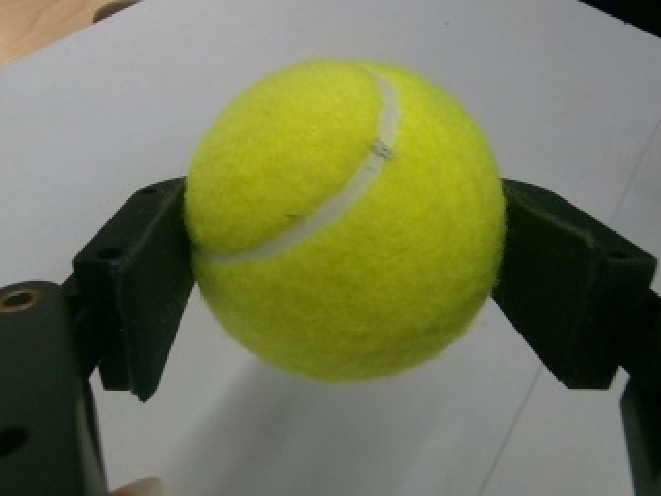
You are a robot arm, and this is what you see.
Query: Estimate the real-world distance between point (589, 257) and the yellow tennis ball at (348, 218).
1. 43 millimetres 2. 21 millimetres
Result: 1
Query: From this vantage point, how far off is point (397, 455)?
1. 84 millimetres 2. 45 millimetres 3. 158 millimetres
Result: 3
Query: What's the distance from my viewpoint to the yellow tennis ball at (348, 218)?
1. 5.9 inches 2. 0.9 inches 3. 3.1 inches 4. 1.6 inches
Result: 3
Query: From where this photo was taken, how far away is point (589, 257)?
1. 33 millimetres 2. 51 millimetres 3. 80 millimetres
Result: 3
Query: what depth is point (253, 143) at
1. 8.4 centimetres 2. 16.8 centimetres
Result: 1
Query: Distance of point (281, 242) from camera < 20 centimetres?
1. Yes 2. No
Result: 1
